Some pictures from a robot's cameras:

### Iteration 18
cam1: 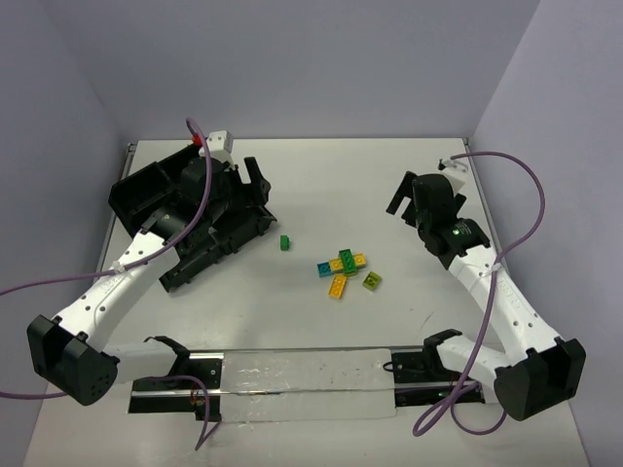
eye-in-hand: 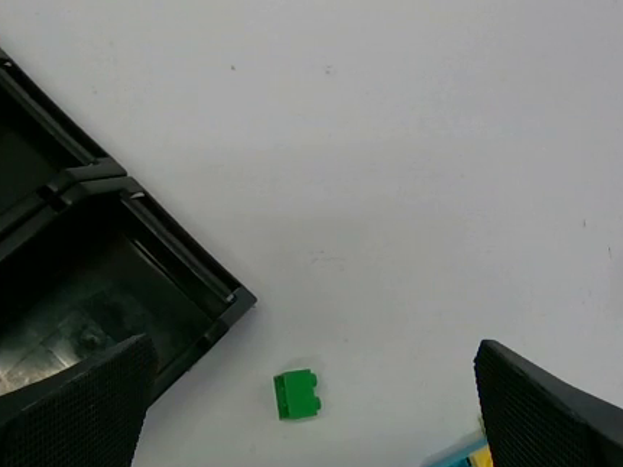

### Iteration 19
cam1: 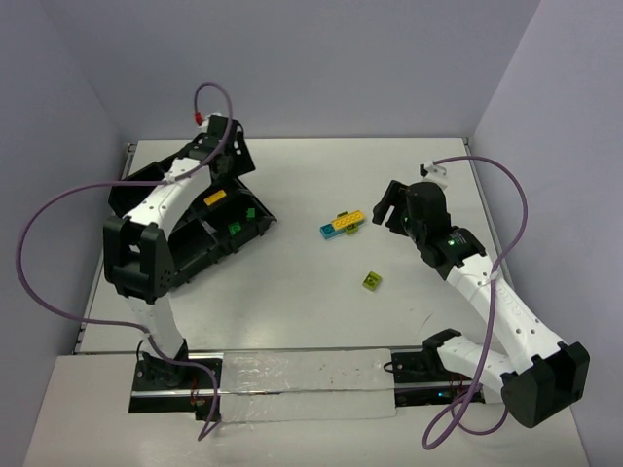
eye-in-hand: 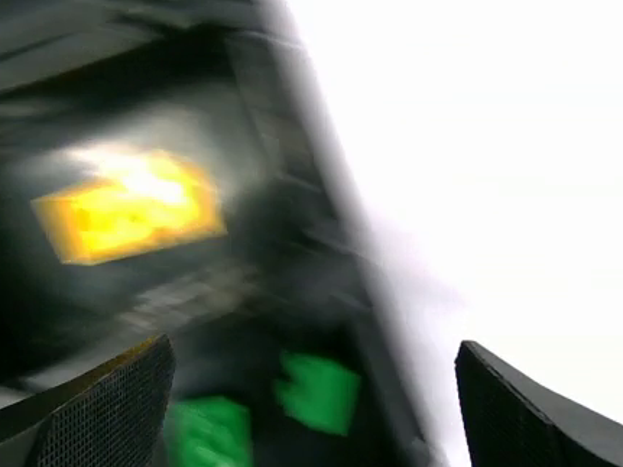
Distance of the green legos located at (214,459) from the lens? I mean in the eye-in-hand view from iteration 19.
285 millimeters.
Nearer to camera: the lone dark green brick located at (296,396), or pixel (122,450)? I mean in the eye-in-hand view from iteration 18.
Pixel (122,450).
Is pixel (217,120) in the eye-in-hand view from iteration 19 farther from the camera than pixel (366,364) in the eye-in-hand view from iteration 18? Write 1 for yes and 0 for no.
0
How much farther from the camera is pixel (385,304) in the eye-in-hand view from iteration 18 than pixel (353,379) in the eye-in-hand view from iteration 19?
170 millimeters.
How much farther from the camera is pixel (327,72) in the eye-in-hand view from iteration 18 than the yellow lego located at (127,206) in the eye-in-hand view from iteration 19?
208 millimeters.
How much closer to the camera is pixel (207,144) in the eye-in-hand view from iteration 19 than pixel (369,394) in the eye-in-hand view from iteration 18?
126 millimeters.
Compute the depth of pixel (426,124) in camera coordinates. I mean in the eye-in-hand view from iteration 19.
300 millimeters.
